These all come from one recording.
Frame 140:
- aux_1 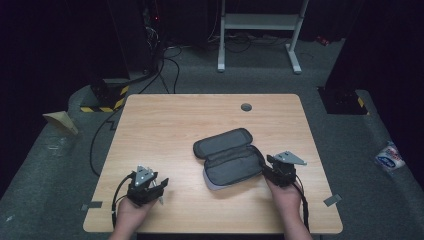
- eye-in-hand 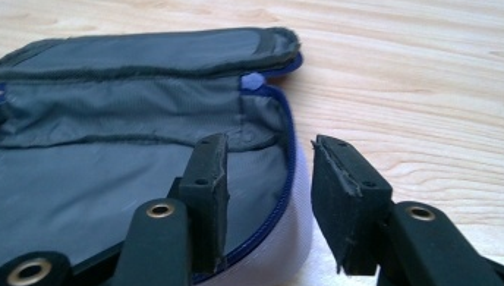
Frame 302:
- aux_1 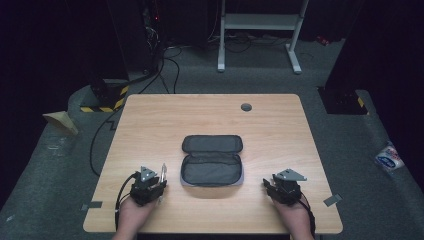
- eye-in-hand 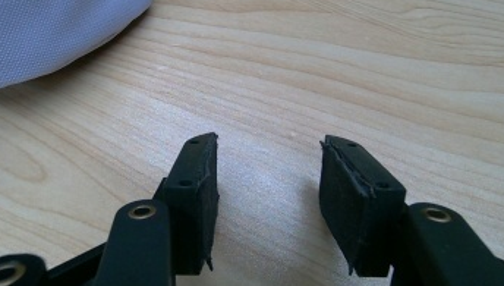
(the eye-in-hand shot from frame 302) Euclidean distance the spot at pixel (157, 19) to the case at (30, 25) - 6.1cm
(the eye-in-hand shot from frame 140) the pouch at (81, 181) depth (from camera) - 19.0cm
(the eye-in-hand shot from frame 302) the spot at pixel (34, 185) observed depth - 10.9cm
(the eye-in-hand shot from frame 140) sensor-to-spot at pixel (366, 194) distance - 7.4cm
